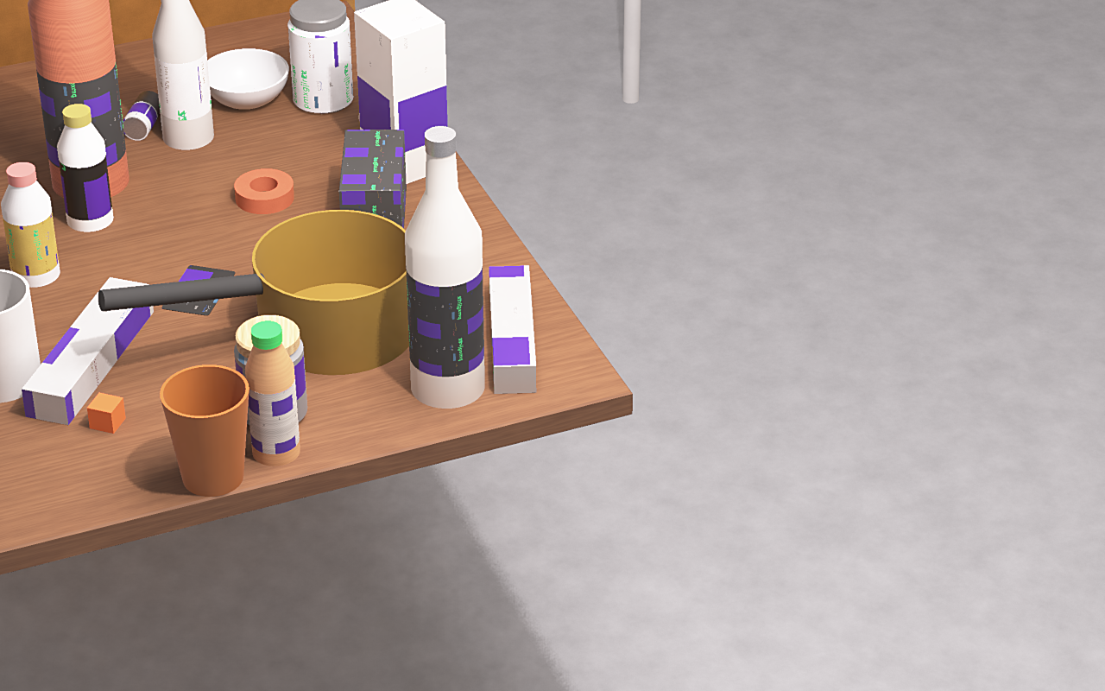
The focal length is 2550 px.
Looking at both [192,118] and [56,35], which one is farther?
[192,118]

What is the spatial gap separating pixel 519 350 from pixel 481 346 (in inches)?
2.06

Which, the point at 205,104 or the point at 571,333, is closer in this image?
the point at 571,333

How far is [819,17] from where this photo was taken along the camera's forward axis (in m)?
4.64

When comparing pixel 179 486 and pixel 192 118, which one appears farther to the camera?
pixel 192 118

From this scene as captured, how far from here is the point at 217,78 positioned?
309.7cm

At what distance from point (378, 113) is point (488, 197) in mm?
157

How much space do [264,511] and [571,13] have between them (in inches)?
58.45

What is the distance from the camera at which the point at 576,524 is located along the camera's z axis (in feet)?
11.42

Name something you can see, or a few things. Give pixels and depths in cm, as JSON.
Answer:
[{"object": "box", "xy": [401, 74], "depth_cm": 284.9}]

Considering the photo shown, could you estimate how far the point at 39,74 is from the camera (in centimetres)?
283.2

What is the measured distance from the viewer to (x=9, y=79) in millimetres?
3129

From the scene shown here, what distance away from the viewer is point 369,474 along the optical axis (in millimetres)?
2536

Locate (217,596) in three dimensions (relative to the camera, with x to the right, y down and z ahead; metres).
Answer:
(-0.442, 0.330, 3.363)

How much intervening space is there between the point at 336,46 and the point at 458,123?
1337 mm

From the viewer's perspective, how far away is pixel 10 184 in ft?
8.88

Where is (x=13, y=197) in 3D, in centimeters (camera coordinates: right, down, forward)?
(-57.2, -15.7, 271.0)

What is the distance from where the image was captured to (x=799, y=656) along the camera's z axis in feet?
10.73
